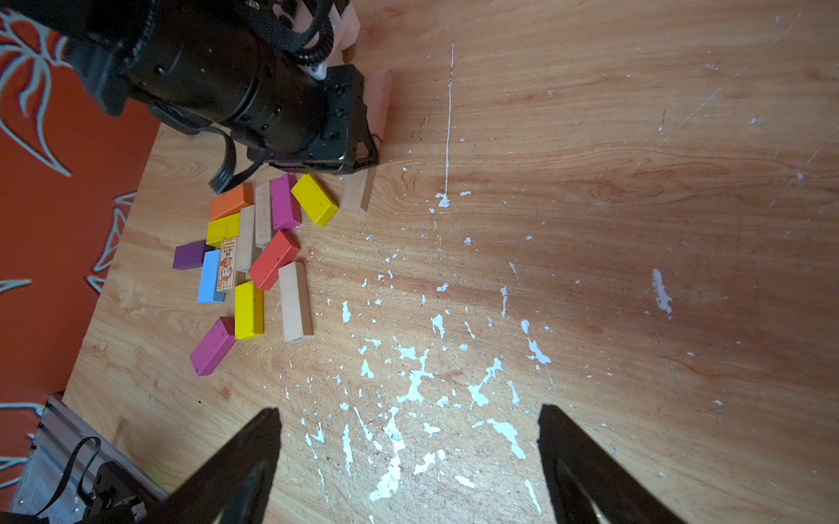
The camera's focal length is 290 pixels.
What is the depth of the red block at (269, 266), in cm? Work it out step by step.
Physical size ≈ 6.6 cm
Opposite edges: (255, 285), (291, 238)
Size in the image = √((291 − 255)² + (285 − 238)²) = 59 px
Depth = focal length × physical size / size in the image = 290 × 6.6 / 59 = 32.4 cm
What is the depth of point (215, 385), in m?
0.342
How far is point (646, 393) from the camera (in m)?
0.193
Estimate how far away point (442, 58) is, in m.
0.320
